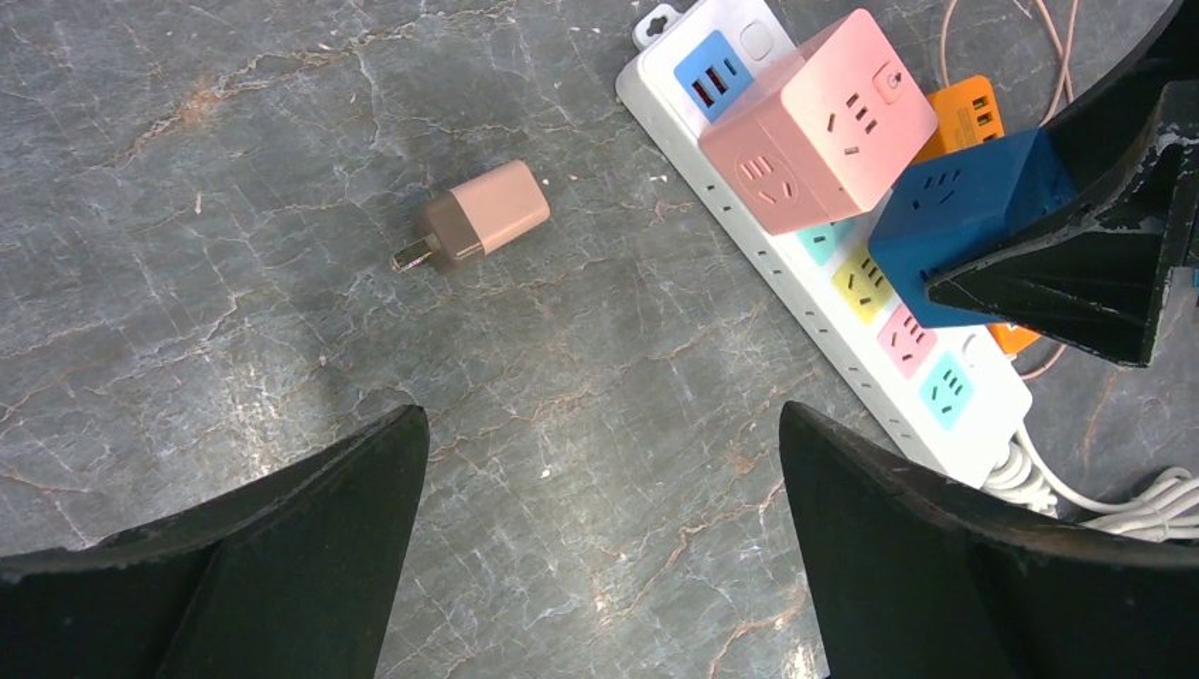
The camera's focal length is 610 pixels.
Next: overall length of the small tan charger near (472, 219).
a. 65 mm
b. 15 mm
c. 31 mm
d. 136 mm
a. 65 mm
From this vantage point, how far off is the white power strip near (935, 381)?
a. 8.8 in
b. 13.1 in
b. 13.1 in
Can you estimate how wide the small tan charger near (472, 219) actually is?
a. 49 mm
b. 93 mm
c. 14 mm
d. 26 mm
d. 26 mm
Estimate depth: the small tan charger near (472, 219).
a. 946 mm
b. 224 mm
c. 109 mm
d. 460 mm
b. 224 mm
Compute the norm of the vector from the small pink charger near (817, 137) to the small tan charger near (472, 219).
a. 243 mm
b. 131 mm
b. 131 mm
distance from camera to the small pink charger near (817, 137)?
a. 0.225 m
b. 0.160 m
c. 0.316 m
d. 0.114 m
a. 0.225 m
